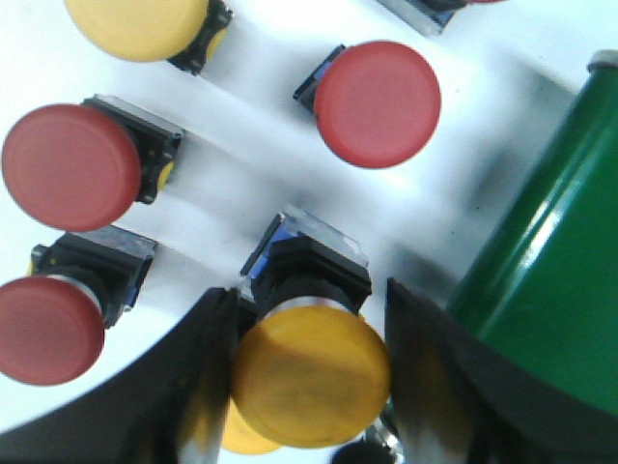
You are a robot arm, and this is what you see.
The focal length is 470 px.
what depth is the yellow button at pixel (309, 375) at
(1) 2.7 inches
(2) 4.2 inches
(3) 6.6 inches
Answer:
(2) 4.2 inches
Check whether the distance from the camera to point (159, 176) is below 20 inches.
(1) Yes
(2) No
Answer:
(1) Yes
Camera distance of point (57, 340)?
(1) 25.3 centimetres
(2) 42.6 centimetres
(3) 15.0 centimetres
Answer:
(3) 15.0 centimetres
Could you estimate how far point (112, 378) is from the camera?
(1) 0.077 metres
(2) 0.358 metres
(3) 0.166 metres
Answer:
(1) 0.077 metres
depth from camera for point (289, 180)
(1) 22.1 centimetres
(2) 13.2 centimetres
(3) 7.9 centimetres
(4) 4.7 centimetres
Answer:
(1) 22.1 centimetres
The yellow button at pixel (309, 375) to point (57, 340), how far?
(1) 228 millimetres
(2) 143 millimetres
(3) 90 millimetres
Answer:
(3) 90 millimetres
